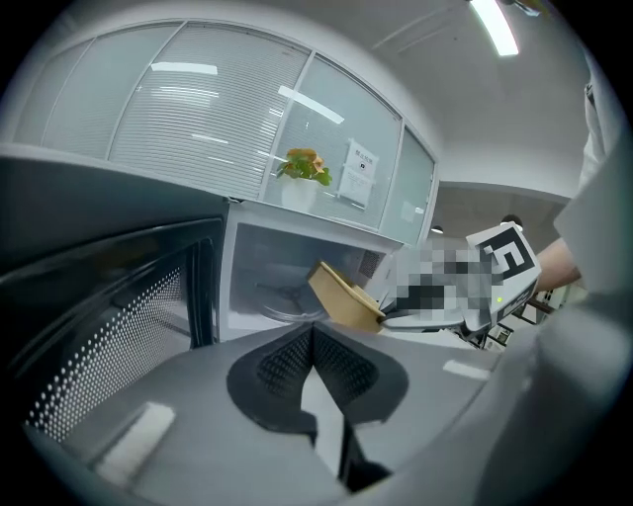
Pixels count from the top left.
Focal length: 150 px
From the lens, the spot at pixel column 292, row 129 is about 821 millimetres away.
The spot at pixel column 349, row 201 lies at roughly 1147 millimetres from the camera.
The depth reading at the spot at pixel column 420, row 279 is 174 millimetres.
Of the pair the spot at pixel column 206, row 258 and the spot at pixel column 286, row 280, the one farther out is the spot at pixel column 286, row 280.
